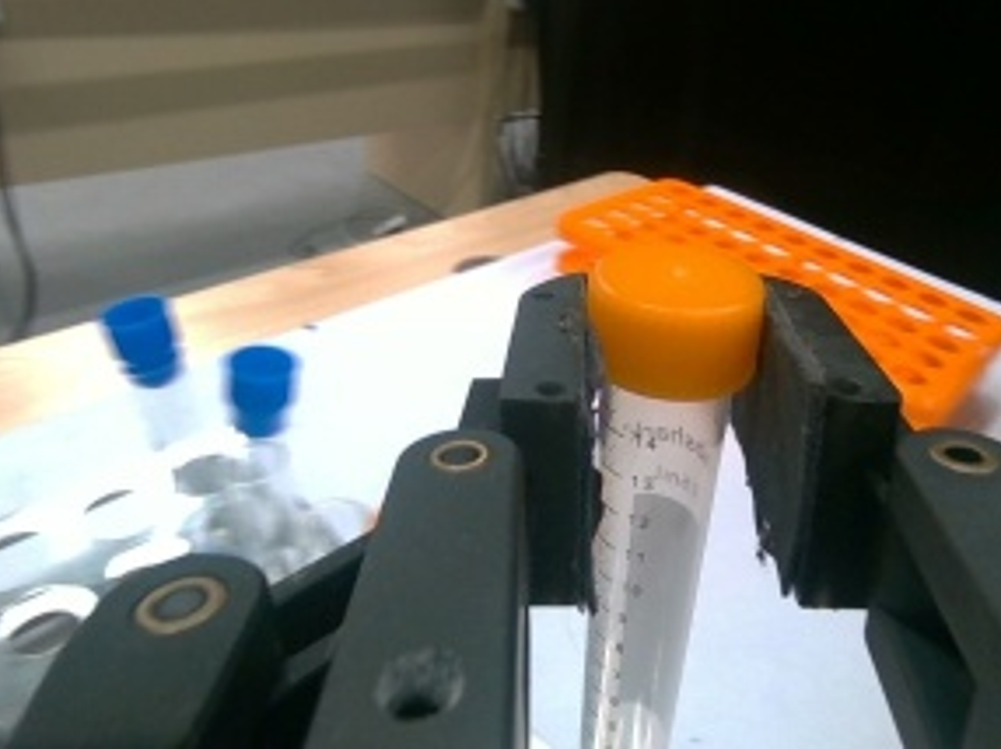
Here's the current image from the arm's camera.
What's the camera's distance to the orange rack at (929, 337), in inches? 15.4 inches, roughly.
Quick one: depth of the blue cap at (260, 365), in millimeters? I'd estimate 180 millimeters.
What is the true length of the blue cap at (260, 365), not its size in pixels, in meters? 0.021 meters end to end.
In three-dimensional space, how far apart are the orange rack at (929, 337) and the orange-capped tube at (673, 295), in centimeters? Somewhere around 33.7 centimeters.
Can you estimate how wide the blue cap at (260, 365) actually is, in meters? Close to 0.014 meters.
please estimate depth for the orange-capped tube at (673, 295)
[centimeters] Roughly 9.8 centimeters from the viewpoint.
